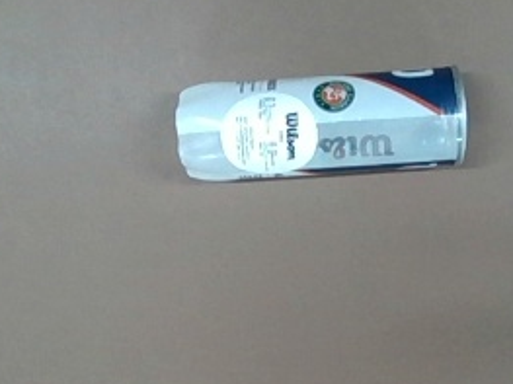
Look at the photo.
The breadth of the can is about seven centimetres.
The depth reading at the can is fifty-five centimetres.
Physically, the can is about twenty-one centimetres in length.
